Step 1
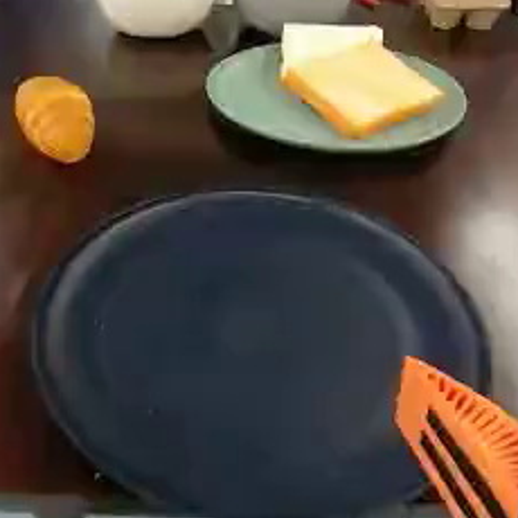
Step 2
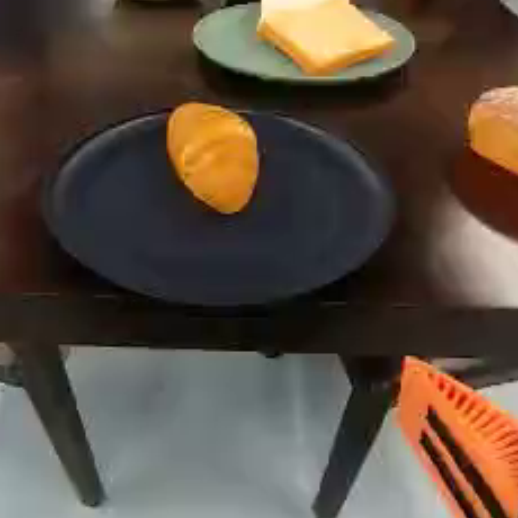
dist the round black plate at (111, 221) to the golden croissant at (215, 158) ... 8.7 cm
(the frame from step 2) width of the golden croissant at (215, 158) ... 6.5 cm
